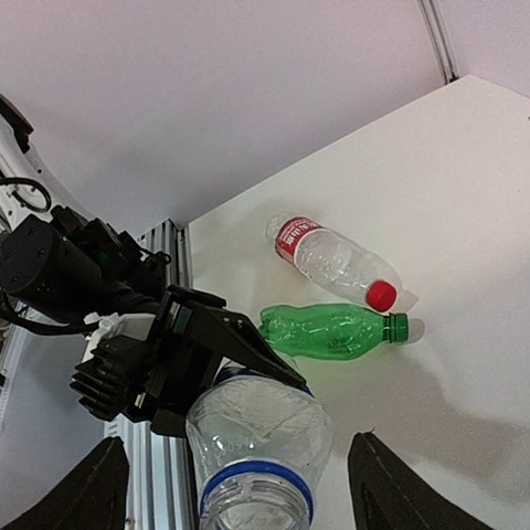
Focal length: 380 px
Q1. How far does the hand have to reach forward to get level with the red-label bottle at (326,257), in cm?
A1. about 34.3 centimetres

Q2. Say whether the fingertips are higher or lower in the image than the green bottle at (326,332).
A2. lower

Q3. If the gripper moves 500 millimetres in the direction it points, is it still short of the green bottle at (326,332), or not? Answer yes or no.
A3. no

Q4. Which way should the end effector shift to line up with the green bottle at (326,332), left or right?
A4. right

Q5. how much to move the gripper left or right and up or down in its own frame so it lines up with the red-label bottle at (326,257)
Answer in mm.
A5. right by 111 millimetres, down by 92 millimetres

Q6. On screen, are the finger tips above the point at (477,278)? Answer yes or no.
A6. no

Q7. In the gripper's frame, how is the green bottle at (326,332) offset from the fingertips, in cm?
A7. right by 9.3 centimetres, down by 13.1 centimetres, forward by 24.3 centimetres

